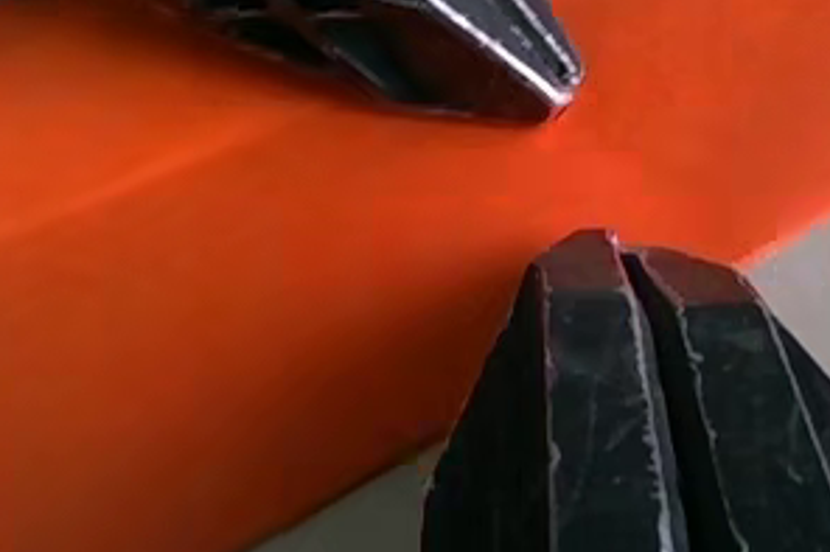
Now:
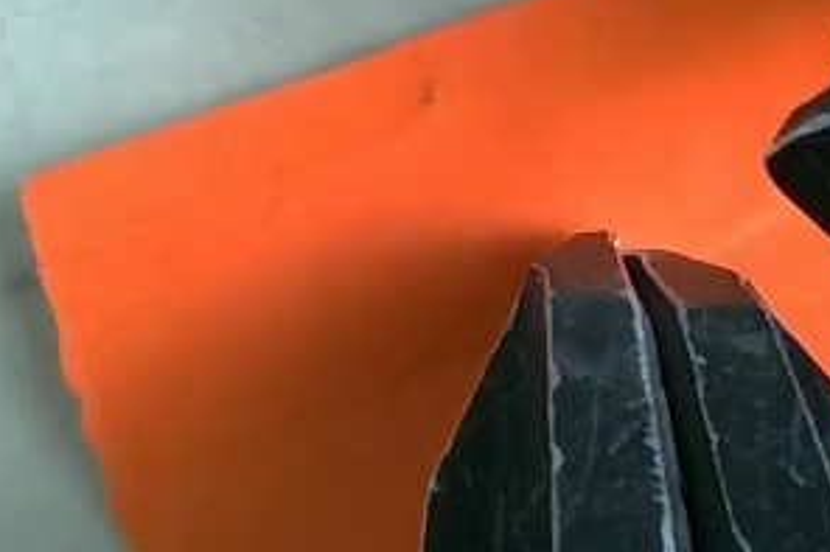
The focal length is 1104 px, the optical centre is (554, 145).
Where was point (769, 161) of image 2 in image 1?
moved
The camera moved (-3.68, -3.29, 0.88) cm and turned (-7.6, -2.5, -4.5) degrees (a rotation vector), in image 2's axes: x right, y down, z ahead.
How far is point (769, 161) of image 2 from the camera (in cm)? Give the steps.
In image 1: it moved, so can't triangulate
Depth by eye: about 7.8 cm
